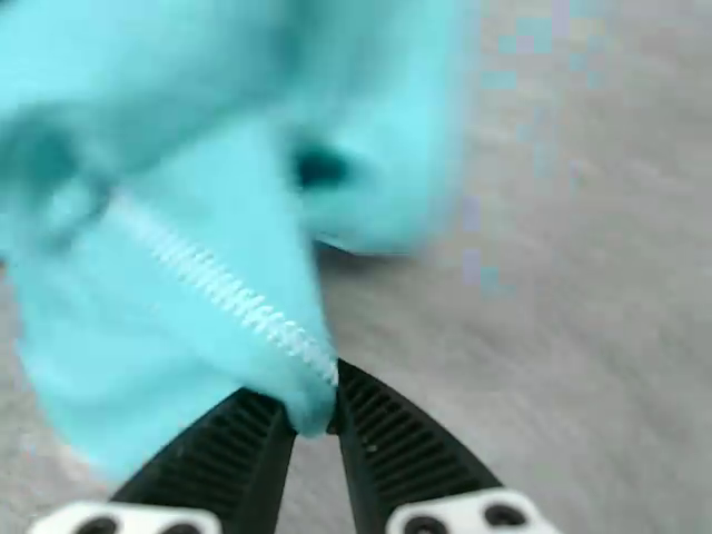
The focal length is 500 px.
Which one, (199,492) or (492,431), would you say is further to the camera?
(492,431)

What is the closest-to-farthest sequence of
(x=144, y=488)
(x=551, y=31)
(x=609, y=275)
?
(x=144, y=488)
(x=551, y=31)
(x=609, y=275)

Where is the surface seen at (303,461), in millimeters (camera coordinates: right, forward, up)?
(-15, 184, -72)

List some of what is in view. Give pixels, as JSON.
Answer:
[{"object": "teal shirt", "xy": [168, 200]}]

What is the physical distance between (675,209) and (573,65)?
2.20 inches

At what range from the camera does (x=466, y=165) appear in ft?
0.49

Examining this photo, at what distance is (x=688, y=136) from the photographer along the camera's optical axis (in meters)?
0.15

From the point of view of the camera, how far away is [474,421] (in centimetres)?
18.0

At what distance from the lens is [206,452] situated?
8.8 centimetres

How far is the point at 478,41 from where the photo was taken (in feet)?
0.46

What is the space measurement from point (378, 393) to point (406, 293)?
0.06 metres

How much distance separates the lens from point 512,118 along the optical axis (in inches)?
5.77

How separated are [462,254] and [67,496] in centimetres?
16.8

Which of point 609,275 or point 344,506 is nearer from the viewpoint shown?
point 609,275

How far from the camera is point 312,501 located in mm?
190

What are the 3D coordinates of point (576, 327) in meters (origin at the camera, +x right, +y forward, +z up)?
(0.077, 0.169, -0.021)

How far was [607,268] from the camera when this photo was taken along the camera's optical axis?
0.16 metres
